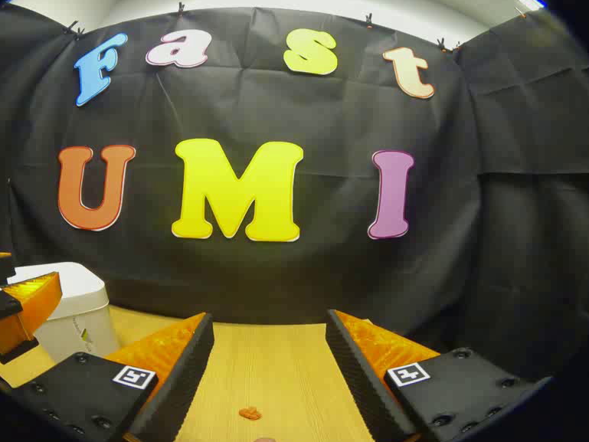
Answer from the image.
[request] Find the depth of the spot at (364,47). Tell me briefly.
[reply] Approximately 68.9 cm.
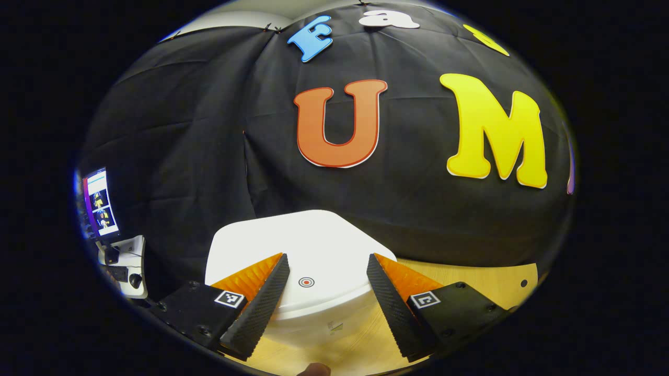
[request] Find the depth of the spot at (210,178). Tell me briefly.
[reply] Approximately 54.5 cm.
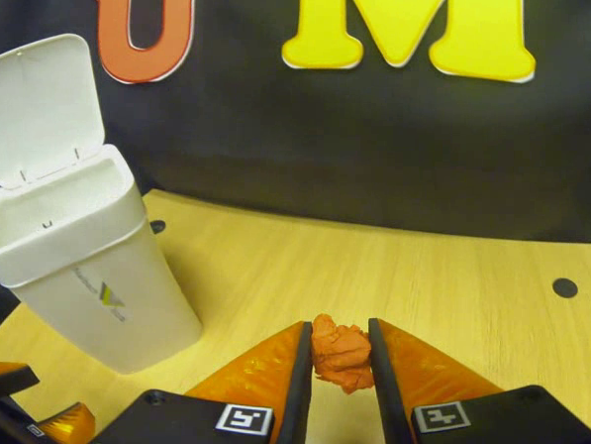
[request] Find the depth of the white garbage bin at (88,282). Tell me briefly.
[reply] Approximately 27.3 cm.
